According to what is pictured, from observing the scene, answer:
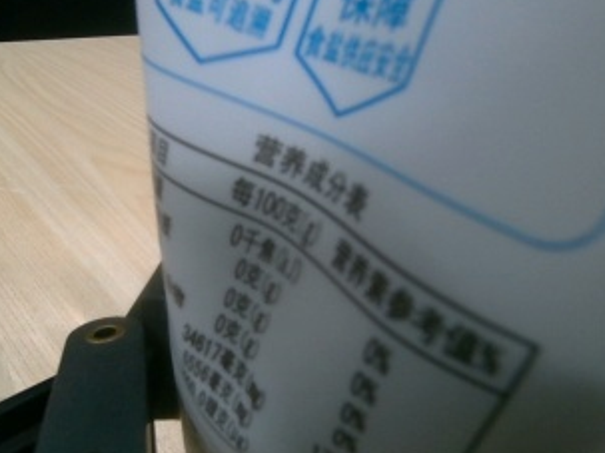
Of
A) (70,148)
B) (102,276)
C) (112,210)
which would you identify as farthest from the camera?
(70,148)

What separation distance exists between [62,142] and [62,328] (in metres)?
0.163

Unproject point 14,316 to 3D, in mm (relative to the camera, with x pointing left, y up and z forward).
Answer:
(110, -34, 159)

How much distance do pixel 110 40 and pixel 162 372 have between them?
49.8 centimetres

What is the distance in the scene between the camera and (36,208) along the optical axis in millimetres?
216

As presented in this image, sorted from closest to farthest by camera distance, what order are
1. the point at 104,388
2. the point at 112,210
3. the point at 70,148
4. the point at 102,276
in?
the point at 104,388 → the point at 102,276 → the point at 112,210 → the point at 70,148

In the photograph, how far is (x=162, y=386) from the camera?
0.077 m

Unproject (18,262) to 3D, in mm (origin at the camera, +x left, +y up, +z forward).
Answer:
(124, -16, 182)

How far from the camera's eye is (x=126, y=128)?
307mm

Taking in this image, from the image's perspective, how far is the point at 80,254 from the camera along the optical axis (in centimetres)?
19.3

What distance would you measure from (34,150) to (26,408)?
24.2 centimetres

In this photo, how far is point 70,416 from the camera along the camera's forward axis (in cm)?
5.9

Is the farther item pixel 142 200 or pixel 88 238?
pixel 142 200

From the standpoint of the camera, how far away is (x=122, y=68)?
15.97 inches

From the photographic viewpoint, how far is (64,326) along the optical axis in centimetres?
16.0

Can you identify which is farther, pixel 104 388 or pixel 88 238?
pixel 88 238

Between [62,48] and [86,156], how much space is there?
230mm

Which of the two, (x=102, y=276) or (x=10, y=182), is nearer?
(x=102, y=276)

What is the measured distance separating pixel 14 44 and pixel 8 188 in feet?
0.884

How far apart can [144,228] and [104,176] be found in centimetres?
5.9

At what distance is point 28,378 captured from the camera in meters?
0.137

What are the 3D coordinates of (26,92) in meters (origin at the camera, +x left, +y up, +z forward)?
(0.214, 0.104, 0.325)

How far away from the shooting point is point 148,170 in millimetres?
265
